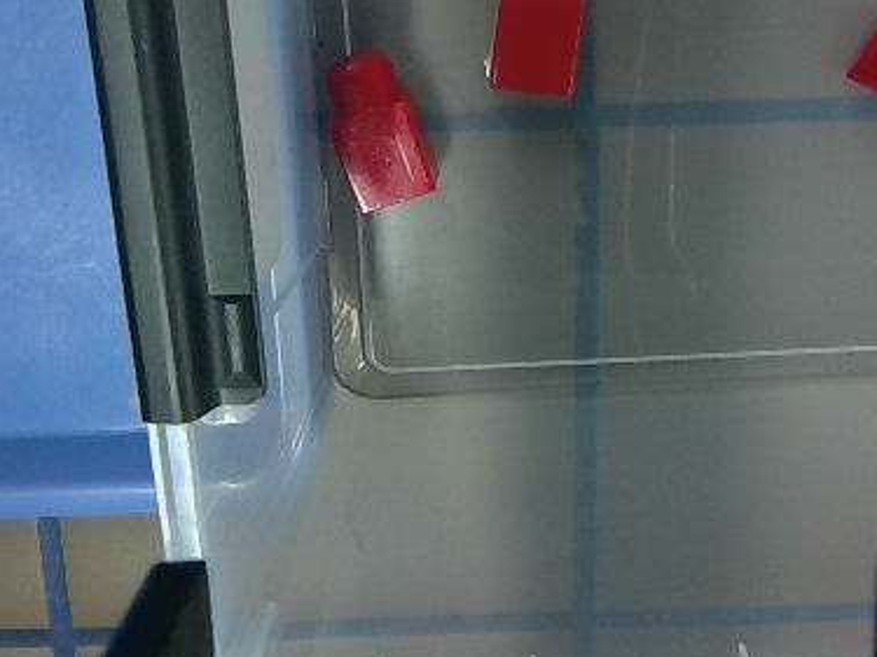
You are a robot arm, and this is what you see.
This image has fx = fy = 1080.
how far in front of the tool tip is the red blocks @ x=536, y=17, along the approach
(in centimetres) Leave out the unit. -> 23.9
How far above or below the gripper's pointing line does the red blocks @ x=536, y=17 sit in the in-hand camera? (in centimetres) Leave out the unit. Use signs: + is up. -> 9.2
